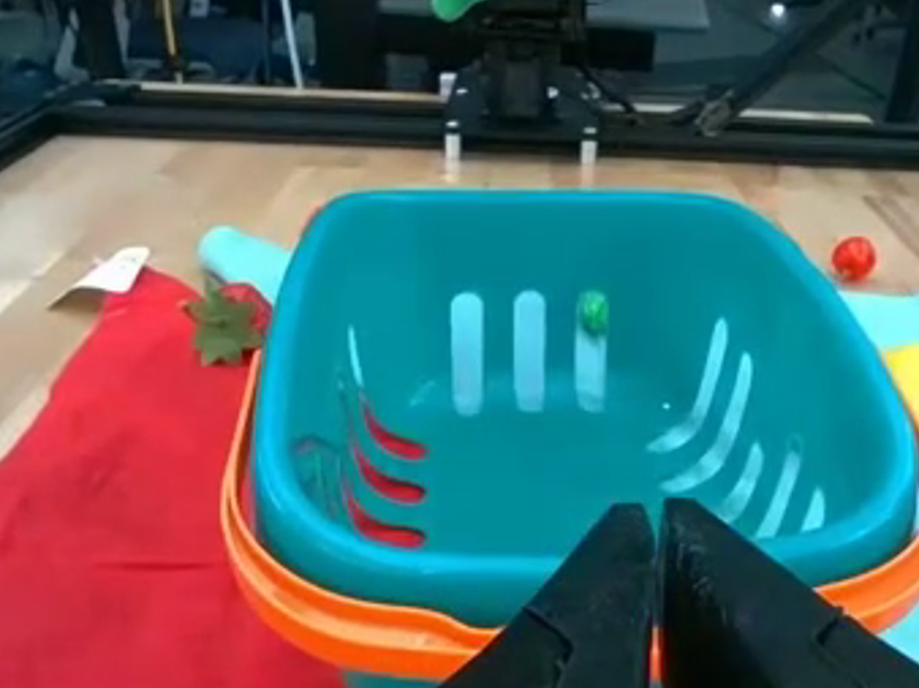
Is the red cloth at column 66, row 605 located left or right of the gripper in the camera view?

left

which direction should the gripper slide sideways so it gets farther from the small teal plastic basket at column 466, row 420?

right

For moving the red cloth at column 66, row 605 to the small teal plastic basket at column 466, row 420, state the direction in the image: up or down.

up

